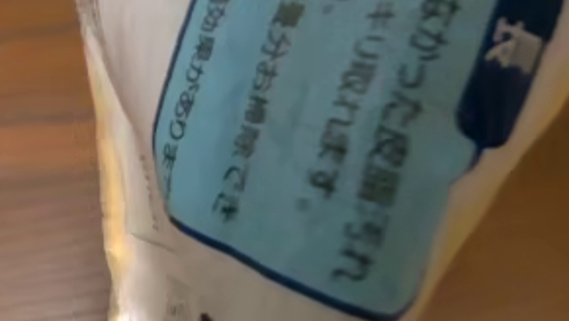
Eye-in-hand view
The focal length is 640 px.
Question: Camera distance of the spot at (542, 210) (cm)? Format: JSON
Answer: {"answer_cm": 23.5}

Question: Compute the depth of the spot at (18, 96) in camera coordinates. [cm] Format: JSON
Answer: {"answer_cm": 20.0}

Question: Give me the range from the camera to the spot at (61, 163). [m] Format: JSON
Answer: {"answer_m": 0.203}

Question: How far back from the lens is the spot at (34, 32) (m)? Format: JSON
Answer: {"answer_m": 0.200}

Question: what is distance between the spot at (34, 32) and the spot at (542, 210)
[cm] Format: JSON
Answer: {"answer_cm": 18.7}

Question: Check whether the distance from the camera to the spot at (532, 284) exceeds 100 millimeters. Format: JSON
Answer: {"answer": true}

